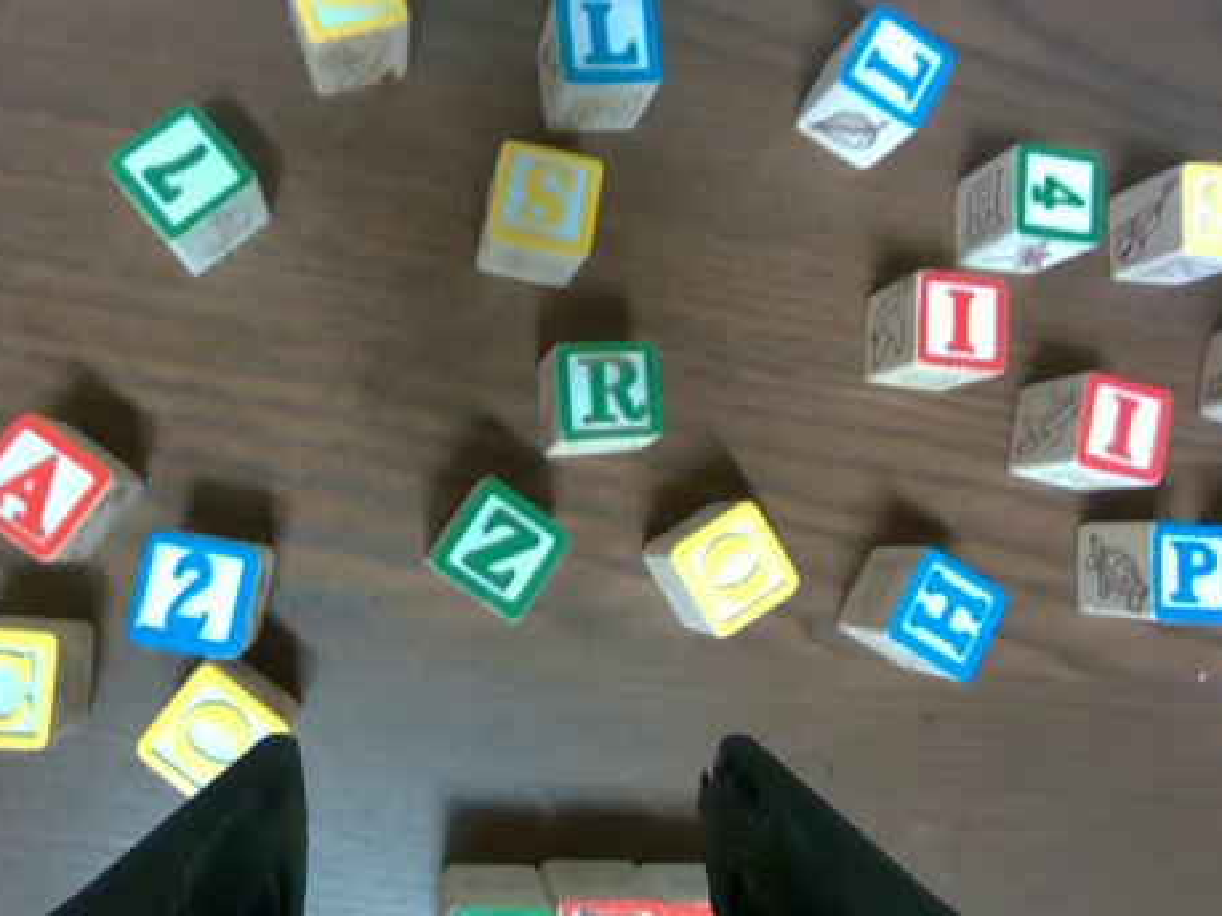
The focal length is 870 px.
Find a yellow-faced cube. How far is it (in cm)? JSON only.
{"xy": [541, 203], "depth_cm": 24.7}
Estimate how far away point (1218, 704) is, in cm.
29.6
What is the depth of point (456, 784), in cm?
26.2
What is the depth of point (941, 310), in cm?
26.0
